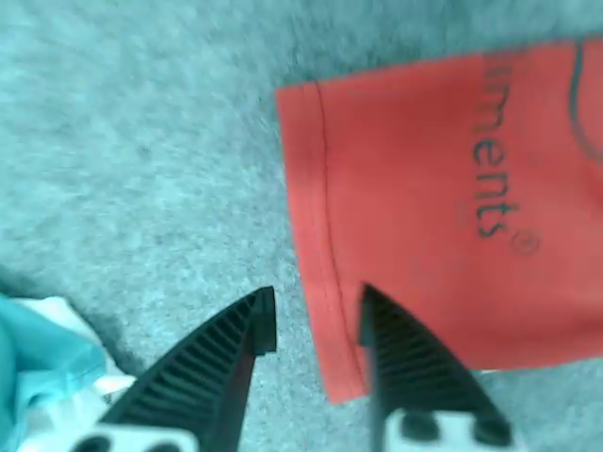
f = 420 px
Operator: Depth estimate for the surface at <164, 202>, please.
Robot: About 18.5 cm
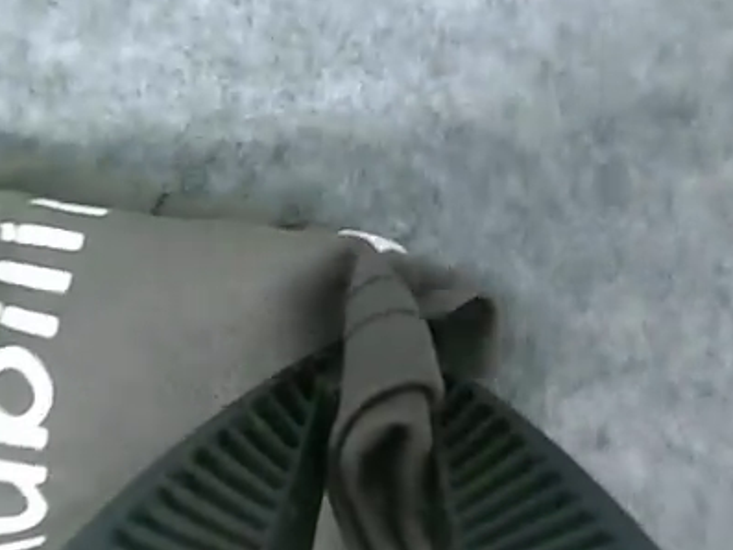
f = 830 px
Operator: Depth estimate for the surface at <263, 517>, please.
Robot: About 9.6 cm
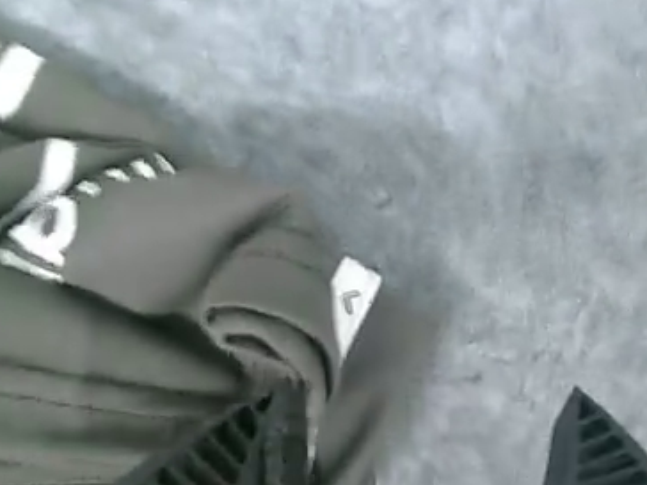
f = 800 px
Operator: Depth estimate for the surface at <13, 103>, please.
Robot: About 17.7 cm
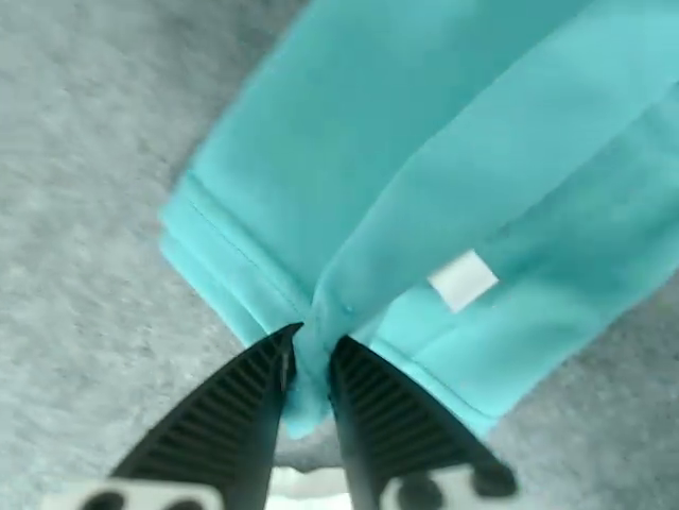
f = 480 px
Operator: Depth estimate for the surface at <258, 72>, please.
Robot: About 16.9 cm
